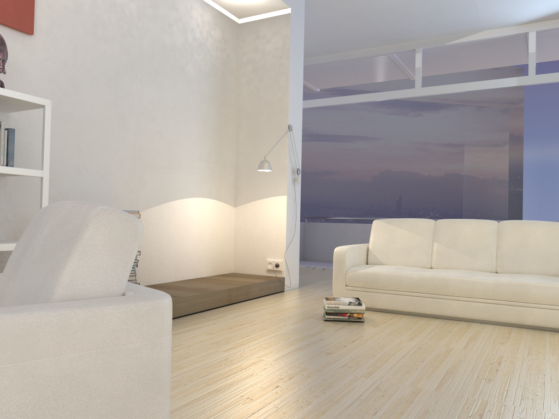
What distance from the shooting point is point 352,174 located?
12.3 metres

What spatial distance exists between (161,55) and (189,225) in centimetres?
172

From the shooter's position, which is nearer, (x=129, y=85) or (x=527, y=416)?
(x=527, y=416)

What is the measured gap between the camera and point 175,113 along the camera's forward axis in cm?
489

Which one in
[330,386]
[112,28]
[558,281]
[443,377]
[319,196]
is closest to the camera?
[330,386]

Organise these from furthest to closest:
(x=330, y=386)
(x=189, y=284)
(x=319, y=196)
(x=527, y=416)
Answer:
(x=319, y=196) > (x=189, y=284) > (x=330, y=386) > (x=527, y=416)

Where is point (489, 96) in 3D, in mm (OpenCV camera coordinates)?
(2998, -1614, 6896)

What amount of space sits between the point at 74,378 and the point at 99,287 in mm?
269

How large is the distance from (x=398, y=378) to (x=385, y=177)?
1036 centimetres

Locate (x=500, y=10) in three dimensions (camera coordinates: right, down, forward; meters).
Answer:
(2.85, -2.57, 6.25)

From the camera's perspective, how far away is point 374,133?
40.9 ft

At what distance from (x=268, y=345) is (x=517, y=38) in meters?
6.18

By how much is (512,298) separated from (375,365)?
1.70 metres

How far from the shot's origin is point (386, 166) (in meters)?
12.5

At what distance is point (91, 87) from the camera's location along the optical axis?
3995 millimetres

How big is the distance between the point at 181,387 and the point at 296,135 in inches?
152

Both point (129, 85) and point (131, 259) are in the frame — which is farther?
point (129, 85)

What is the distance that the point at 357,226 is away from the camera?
353 inches

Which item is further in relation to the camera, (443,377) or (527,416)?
(443,377)

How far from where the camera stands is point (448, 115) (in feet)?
42.2

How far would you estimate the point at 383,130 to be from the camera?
493 inches

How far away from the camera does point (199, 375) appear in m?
2.50

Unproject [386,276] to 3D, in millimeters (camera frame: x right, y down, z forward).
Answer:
(953, 597, 4321)
